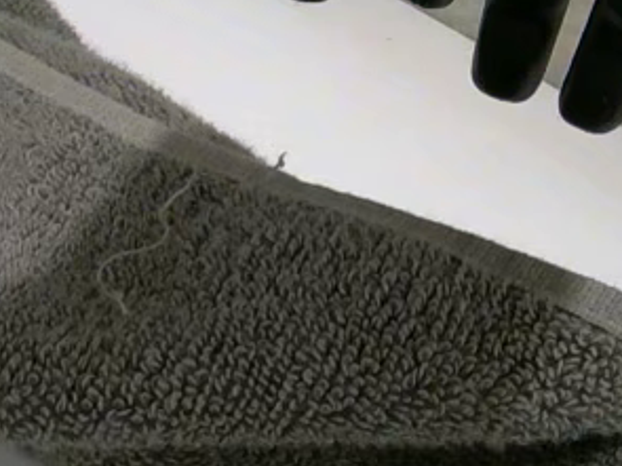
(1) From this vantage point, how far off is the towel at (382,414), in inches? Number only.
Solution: 5.8
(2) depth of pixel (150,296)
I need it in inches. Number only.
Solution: 6.1
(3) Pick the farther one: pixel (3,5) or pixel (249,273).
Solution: pixel (3,5)
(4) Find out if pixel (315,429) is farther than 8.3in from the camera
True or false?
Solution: False
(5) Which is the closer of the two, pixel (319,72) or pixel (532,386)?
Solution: pixel (532,386)
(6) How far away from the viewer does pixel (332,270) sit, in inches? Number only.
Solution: 6.1
